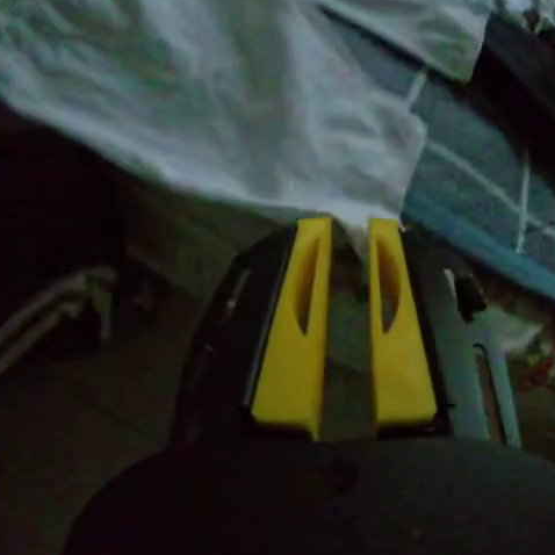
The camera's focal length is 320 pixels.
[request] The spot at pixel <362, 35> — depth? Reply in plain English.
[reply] The camera is 0.420m from the spot at pixel <362, 35>.
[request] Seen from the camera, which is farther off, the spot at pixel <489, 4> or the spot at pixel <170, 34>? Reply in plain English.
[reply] Farther: the spot at pixel <489, 4>
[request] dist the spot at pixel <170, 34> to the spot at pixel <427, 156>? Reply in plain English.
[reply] That's roughly 0.375m.
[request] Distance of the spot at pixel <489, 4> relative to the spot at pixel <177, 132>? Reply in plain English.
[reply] Somewhere around 1.044m.
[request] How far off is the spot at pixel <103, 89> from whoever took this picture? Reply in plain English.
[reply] It's roughly 0.310m from the lens.
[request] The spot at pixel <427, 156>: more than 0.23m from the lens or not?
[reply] Yes
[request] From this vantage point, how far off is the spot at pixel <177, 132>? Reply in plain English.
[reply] I'd say 0.323m.
